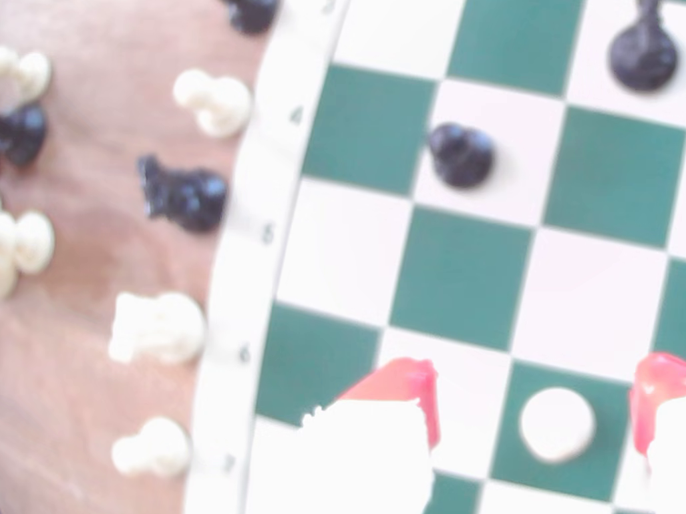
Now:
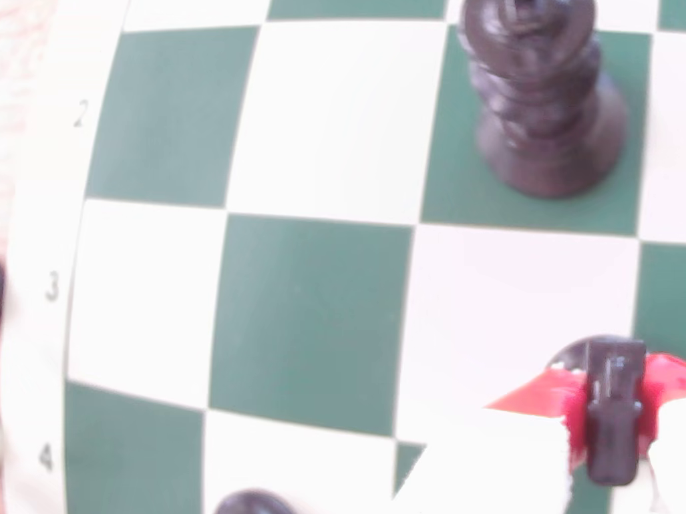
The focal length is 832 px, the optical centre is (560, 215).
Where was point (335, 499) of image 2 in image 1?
[533, 152]
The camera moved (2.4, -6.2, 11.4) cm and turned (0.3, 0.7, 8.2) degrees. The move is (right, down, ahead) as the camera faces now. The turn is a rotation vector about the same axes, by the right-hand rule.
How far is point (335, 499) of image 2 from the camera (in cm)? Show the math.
In image 1: (533, 152)
Lens distortion: too large to triangulate
Estimated depth ≈ 12.5 cm
